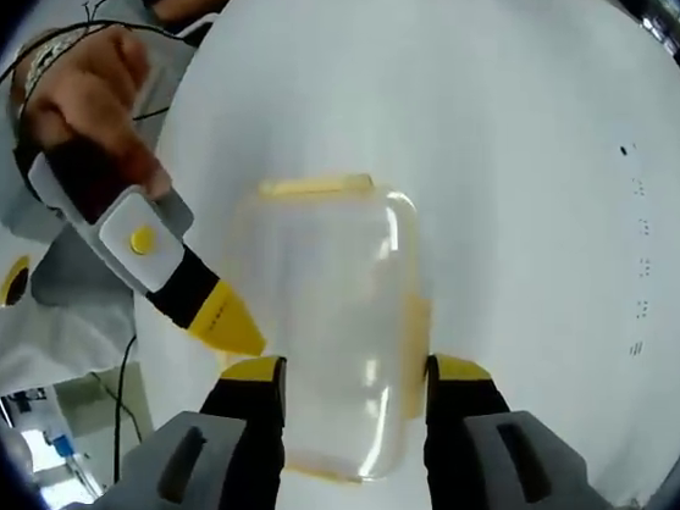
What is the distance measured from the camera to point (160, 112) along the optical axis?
277 millimetres

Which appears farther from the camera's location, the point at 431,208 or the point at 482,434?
the point at 431,208

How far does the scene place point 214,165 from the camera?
0.237m

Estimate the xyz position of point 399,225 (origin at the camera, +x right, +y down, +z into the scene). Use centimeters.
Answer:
(4.4, -2.2, 18.7)

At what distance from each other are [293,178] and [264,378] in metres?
0.168

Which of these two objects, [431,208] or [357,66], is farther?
[357,66]

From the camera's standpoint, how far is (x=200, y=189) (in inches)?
9.40

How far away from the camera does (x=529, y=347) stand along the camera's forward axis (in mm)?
154

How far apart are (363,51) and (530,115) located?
177 mm

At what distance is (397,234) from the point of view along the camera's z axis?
0.186 metres

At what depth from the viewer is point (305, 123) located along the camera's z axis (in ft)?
0.698

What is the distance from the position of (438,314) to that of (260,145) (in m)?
0.214

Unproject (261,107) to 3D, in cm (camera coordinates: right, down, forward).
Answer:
(-8.2, -15.1, 22.8)

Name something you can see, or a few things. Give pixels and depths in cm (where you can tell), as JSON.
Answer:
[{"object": "white table", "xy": [523, 131], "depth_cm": 16.3}, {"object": "clear plastic container", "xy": [327, 326]}]

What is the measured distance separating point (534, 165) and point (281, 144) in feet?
0.734

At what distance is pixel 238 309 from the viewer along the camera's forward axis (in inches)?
3.84

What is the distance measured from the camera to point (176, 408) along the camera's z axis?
23.7 centimetres

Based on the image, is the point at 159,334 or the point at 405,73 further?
the point at 159,334
